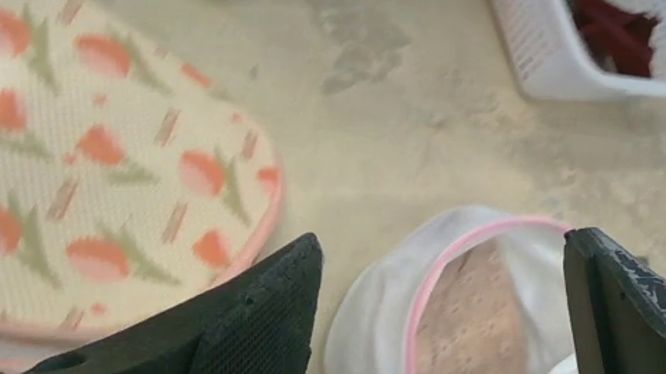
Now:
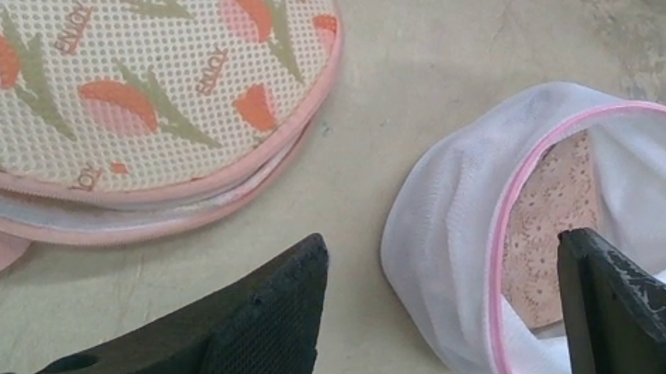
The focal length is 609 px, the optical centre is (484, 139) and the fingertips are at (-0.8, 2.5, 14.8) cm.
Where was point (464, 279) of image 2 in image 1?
out of view
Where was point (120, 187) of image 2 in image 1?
[99, 324]
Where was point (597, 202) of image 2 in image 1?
[513, 303]
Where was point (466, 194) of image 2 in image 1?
[388, 305]
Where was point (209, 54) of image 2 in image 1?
[172, 209]
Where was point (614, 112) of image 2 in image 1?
[501, 227]
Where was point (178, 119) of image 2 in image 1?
[147, 264]
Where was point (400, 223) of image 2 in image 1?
[338, 336]
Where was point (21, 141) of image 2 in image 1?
[21, 294]
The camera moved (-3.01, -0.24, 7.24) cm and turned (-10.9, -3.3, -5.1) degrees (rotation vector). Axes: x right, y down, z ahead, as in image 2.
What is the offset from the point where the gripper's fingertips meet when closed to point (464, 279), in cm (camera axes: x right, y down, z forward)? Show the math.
Same point in image 1: out of view, so can't triangulate
Depth ≈ 25.3 cm
Right of the camera = (x − centre x) × depth / focal length = (464 − 484) × 25.3 / 609 = -0.8 cm
Down from the camera = (y − centre y) × depth / focal length = (279 − 139) × 25.3 / 609 = 5.8 cm
From the fingertips = (right, down, depth) − fingertips = (-0.8, 5.8, 25.3) − (-0.8, 2.5, 14.8) = (0.0, 3.3, 10.5) cm
Between the fingers? no
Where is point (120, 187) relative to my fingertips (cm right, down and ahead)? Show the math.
Same point in image 1: (99, 324)
Lens distortion: small, but the parallax is too slight for a reliable depth
Depth ≈ 22.5 cm
Right of the camera ≈ -13.6 cm
Down from the camera ≈ 1.8 cm
From the fingertips = (right, down, depth) − fingertips = (-13.6, 1.8, 22.5) − (-0.8, 2.5, 14.8) = (-12.8, -0.7, 7.7) cm
Between the fingers? no
